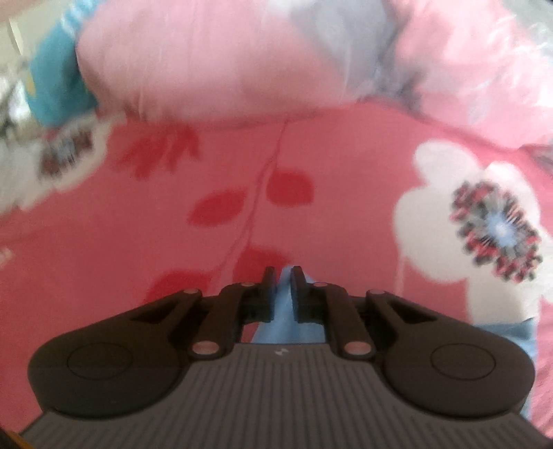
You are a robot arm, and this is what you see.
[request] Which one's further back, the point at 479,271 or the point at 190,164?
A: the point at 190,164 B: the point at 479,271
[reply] A
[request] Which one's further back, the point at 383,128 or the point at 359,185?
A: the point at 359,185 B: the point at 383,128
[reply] B
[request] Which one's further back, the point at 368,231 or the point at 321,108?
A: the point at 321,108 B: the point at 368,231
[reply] A
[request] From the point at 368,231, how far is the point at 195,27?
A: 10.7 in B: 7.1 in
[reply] A
